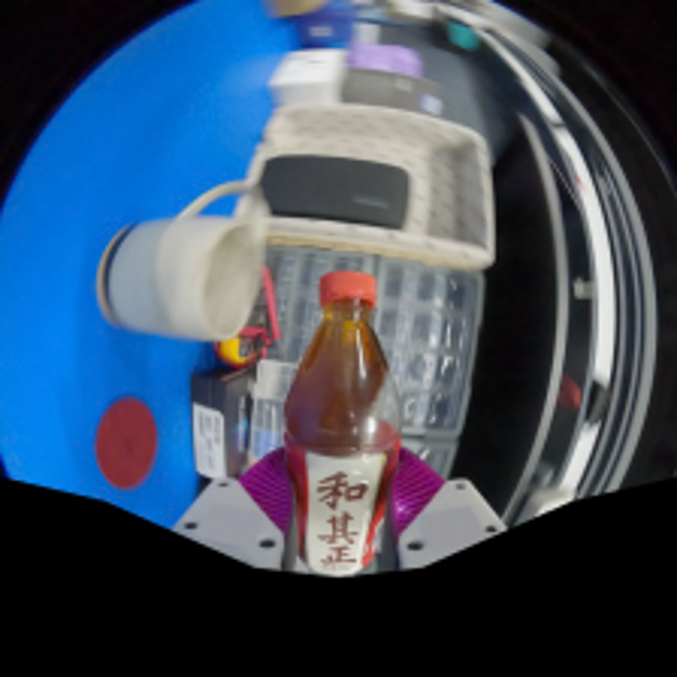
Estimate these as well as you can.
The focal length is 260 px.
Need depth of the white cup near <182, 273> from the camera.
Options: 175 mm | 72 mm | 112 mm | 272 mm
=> 112 mm
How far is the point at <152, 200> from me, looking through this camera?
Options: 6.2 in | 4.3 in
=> 6.2 in
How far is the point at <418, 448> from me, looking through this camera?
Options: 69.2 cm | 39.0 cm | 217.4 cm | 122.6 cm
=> 39.0 cm
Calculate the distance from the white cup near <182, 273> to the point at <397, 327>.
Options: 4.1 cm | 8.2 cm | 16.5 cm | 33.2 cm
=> 33.2 cm
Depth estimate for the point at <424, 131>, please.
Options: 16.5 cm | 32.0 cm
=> 32.0 cm
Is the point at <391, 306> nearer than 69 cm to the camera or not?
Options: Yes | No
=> Yes
